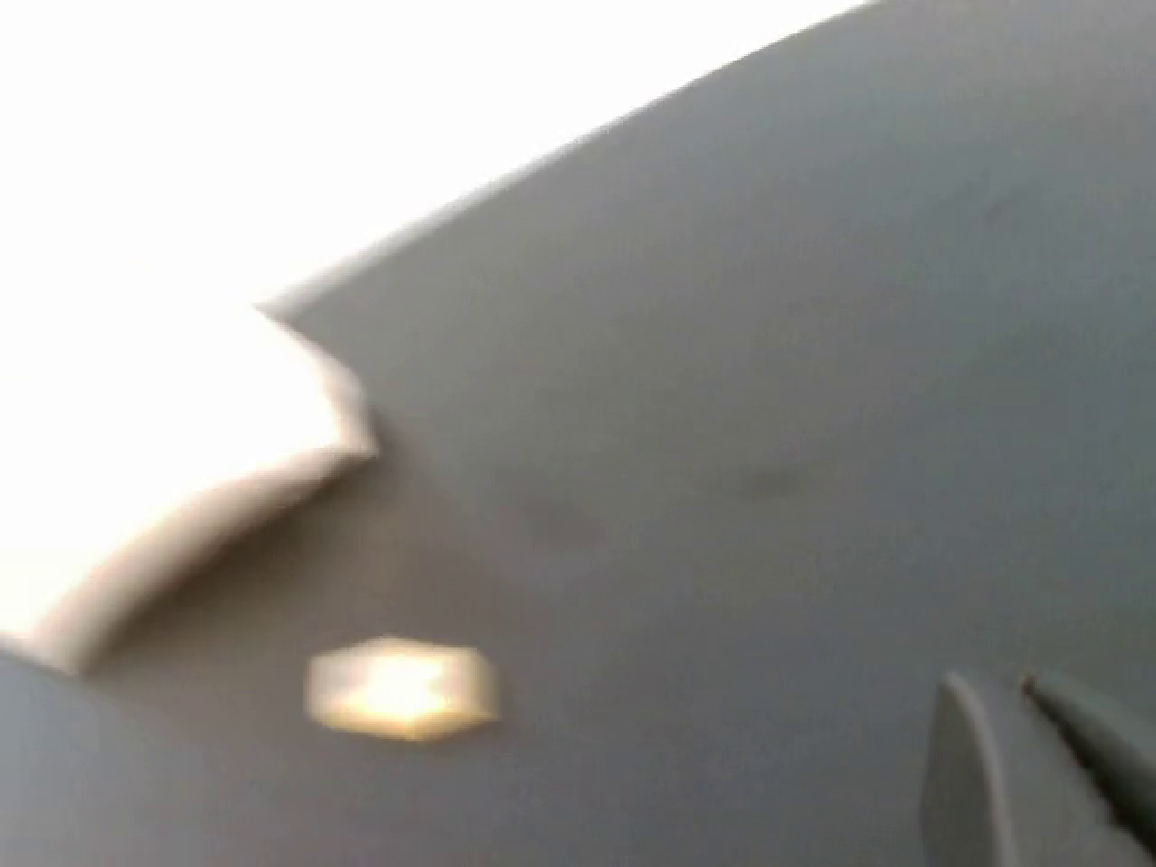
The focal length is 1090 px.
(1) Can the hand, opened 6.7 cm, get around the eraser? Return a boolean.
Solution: True
